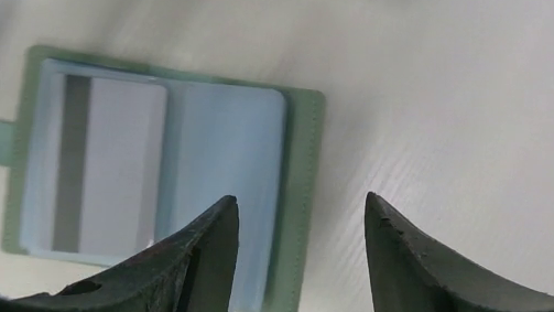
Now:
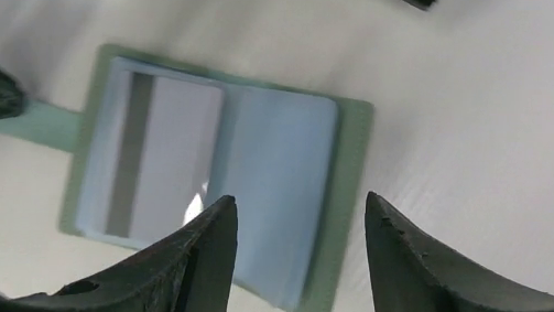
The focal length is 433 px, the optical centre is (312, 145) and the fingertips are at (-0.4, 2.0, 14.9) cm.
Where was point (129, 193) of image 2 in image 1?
[74, 205]
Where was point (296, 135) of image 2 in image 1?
[246, 131]
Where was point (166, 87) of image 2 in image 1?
[104, 88]
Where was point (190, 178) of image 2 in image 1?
[139, 185]
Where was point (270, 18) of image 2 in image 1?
[211, 6]
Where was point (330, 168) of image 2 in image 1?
[285, 164]
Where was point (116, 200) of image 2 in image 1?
[60, 213]
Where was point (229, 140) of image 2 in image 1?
[177, 141]
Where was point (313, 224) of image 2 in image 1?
[270, 226]
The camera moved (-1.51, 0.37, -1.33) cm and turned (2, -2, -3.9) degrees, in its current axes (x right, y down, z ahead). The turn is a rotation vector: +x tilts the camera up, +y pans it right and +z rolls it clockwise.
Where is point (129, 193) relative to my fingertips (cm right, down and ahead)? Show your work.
Match in image 1: (74, 205)
Lens distortion: small
Without the rotation = (74, 205) rotated by (-2, 2, 3.9) degrees = (88, 204)
Disparity in x = 88 − 129 = -41 px
Pixels from centre = 88 − 312 = -224 px
Depth = (focal length × move right − pixels from centre × move ahead) / disparity = (433 × (-1.51) − (-224) × (-1.33)) / (-41) = (-653.83 − 297.92) / (-41) = -951.75 / (-41) = 23.2 cm
Right of the camera = (x − centre x) × depth / focal length = (129 − 312) × 23.2 / 433 = -9.8 cm
Down from the camera = (y − centre y) × depth / focal length = (193 − 145) × 23.2 / 433 = 2.6 cm
Offset = (right, down, depth) − fingertips = (-9.8, 2.6, 23.2) − (-0.4, 2.0, 14.9) = (-9.4, 0.6, 8.3) cm
Between the fingers? no
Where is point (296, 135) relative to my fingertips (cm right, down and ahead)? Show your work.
Match in image 1: (246, 131)
Lens distortion: small
Without the rotation = (246, 131) rotated by (-2, 2, 3.9) degrees = (262, 142)
Disparity in x = 262 − 296 = -34 px
Pixels from centre = 262 − 312 = -50 px
Depth = (focal length × move right − pixels from centre × move ahead) / disparity = (433 × (-1.51) − (-50) × (-1.33)) / (-34) = (-653.83 − 66.5) / (-34) = -720.33 / (-34) = 21.2 cm
Right of the camera = (x − centre x) × depth / focal length = (296 − 312) × 21.2 / 433 = -0.8 cm
Down from the camera = (y − centre y) × depth / focal length = (135 − 145) × 21.2 / 433 = -0.5 cm
Offset = (right, down, depth) − fingertips = (-0.8, -0.5, 21.2) − (-0.4, 2.0, 14.9) = (-0.4, -2.5, 6.3) cm
Between the fingers? no
